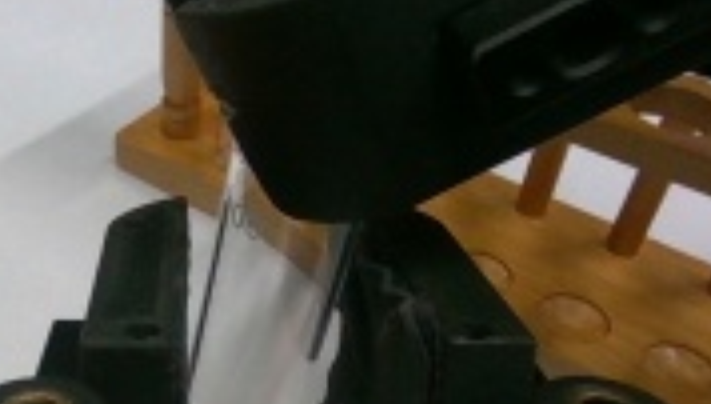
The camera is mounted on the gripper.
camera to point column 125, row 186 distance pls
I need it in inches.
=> 12.1 inches
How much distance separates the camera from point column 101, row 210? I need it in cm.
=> 29.6 centimeters
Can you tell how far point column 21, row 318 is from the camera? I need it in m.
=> 0.251 meters
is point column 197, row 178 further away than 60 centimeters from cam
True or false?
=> False
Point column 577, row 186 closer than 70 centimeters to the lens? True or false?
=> True
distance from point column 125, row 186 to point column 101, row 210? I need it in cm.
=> 1.6 centimeters
